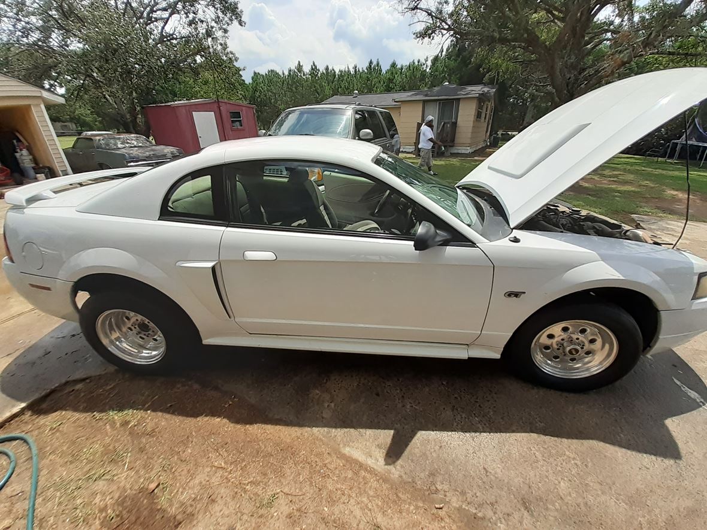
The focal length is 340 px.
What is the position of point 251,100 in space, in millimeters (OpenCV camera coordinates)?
(-9252, -15011, 30750)

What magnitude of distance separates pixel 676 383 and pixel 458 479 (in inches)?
74.5

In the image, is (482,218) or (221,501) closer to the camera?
(221,501)

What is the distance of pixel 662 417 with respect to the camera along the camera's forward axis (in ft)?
7.11

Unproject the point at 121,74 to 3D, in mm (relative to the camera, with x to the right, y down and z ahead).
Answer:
(-10377, -8538, 15125)

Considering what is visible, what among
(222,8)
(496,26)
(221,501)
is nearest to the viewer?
(221,501)

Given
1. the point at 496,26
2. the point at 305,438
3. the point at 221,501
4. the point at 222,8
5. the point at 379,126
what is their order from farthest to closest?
1. the point at 222,8
2. the point at 496,26
3. the point at 379,126
4. the point at 305,438
5. the point at 221,501

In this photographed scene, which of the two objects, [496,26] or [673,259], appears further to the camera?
[496,26]

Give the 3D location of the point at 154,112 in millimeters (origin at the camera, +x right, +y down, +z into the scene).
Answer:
(-8859, -6815, 15055)

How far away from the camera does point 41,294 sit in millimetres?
2307

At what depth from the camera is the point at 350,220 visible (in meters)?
2.35

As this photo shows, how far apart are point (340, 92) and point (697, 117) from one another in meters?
33.0

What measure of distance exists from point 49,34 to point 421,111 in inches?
724

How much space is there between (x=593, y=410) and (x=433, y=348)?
1.12 m

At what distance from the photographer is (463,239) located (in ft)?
6.45

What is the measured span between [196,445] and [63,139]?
5009cm

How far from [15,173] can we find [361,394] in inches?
485

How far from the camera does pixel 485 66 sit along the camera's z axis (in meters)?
20.7

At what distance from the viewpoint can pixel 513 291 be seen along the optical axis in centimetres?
202

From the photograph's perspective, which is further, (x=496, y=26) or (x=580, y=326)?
(x=496, y=26)

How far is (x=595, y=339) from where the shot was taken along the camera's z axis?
7.22ft

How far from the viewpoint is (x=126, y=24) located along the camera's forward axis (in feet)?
49.8

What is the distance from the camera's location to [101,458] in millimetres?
1917
